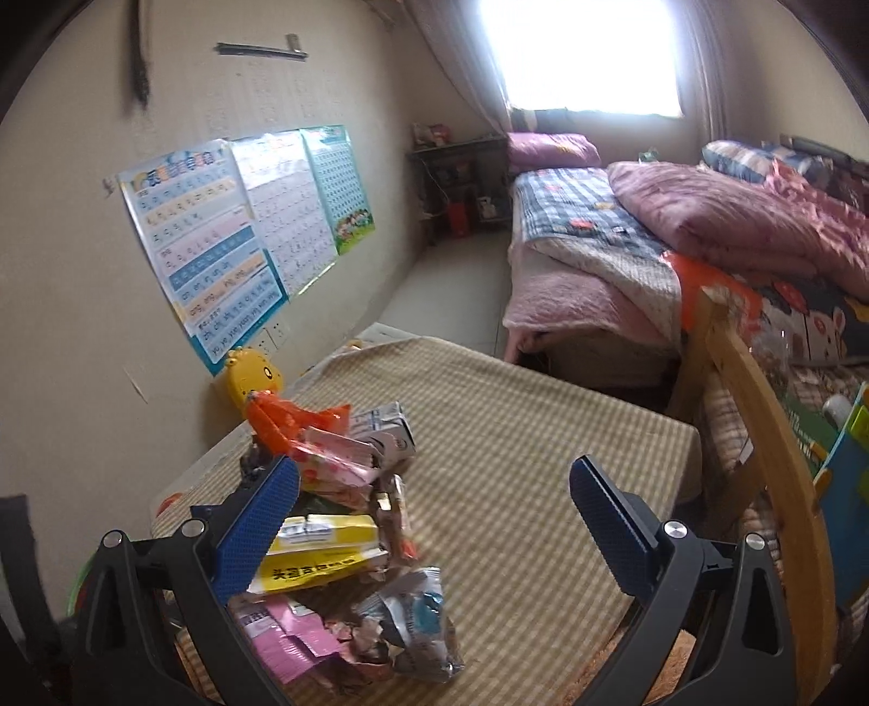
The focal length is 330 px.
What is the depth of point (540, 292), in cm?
47.2
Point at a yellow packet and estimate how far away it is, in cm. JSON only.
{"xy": [294, 569], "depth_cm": 19.0}
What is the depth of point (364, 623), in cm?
18.2
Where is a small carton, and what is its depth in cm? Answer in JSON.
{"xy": [384, 427], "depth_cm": 32.1}
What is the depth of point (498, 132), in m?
1.97
